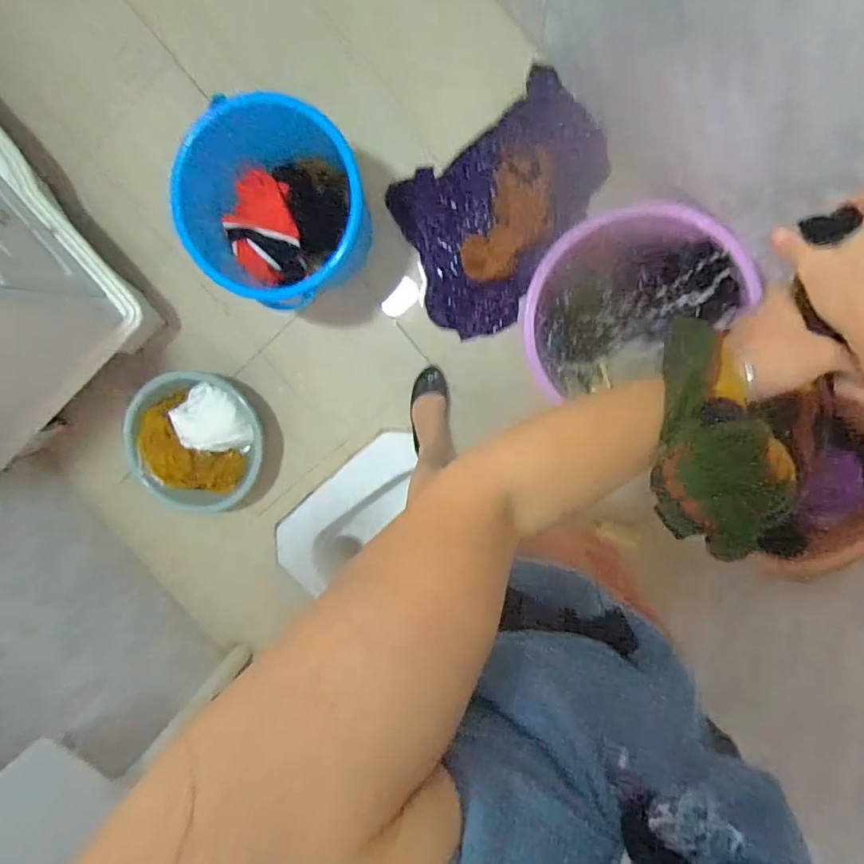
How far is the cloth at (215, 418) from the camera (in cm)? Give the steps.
Edge pixels: (171, 424), (251, 425)
Real span: about 18.0 cm
Apparent span = sqrt((251 - 171)^2 + (425 - 424)^2) = 80 px
Focal length: about 530 px
Depth = focal length * real span / apparent span = 530 * 18.0 / 80 = 119.2 cm
